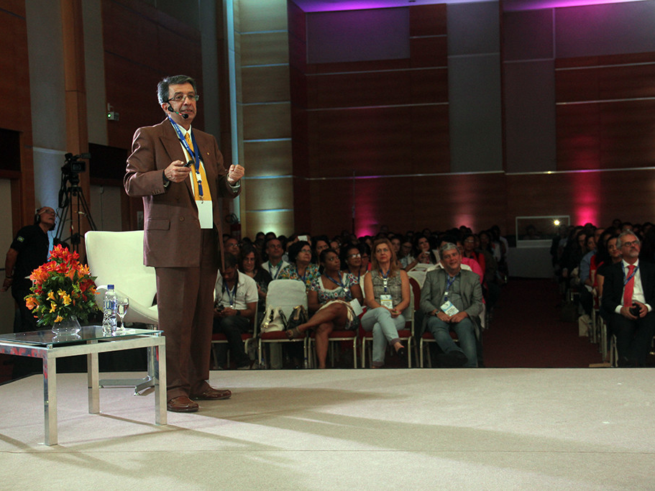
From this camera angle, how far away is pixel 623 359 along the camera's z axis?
16.8 ft

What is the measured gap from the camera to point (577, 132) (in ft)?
48.3

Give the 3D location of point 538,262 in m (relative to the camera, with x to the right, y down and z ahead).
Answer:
(4.37, 0.36, 14.79)

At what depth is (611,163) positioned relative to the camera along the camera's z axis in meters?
14.6

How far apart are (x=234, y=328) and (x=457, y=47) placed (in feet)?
34.3

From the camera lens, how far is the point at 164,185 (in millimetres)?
3152

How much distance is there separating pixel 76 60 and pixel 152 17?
8.29 ft

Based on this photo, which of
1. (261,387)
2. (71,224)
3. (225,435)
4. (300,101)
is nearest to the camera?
(225,435)

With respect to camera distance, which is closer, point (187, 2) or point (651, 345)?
point (651, 345)

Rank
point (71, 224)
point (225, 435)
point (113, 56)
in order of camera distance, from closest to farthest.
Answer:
point (225, 435)
point (71, 224)
point (113, 56)

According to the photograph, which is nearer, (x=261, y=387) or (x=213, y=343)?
(x=261, y=387)

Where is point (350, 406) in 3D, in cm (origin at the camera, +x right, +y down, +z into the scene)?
(11, 76, 337)

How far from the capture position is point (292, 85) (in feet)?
46.0

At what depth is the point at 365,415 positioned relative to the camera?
3.18m

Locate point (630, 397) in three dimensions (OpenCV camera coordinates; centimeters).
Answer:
(145, 72, 340)

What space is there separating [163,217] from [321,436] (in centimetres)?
124

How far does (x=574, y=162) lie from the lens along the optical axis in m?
14.7

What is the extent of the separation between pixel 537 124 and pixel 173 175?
13.0 meters

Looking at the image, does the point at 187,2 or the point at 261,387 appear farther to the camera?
the point at 187,2

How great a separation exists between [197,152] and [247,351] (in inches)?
104

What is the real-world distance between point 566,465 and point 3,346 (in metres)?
2.30

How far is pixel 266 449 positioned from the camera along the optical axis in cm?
269

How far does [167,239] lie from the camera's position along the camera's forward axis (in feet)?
10.8
